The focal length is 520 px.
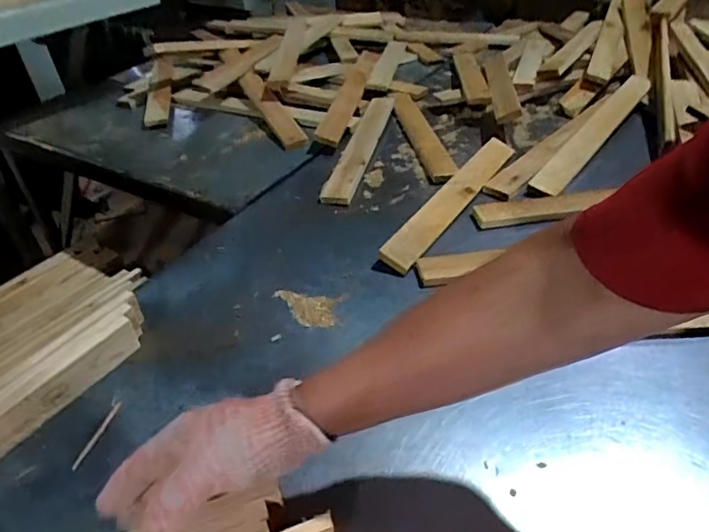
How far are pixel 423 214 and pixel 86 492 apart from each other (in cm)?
56.9

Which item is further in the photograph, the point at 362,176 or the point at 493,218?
the point at 362,176

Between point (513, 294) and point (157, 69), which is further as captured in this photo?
point (157, 69)

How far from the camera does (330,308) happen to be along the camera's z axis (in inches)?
27.07

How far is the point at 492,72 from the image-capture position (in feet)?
4.405

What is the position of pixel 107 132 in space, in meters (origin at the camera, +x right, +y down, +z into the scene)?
(-0.632, -0.342, 1.324)

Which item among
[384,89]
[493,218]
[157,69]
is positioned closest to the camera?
[493,218]

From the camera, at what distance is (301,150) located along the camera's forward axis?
3.611 ft

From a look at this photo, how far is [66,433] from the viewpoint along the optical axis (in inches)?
22.23

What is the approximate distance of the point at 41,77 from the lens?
214.1cm

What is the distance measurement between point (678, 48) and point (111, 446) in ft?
4.796

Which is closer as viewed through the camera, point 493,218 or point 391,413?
point 391,413

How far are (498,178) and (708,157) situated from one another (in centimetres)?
64.8

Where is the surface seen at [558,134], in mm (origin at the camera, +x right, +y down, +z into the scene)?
(409, -263, 1037)

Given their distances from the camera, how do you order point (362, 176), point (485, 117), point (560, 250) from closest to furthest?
1. point (560, 250)
2. point (362, 176)
3. point (485, 117)

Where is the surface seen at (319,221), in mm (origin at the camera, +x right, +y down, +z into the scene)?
(-59, -76, 888)

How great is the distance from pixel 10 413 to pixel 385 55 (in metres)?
1.338

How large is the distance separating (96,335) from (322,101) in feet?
2.736

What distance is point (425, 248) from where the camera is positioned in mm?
772

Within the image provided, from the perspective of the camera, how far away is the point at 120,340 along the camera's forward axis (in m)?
0.631

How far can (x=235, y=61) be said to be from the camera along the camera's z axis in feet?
4.821

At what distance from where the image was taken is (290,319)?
26.74 inches

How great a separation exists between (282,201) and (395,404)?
0.611m
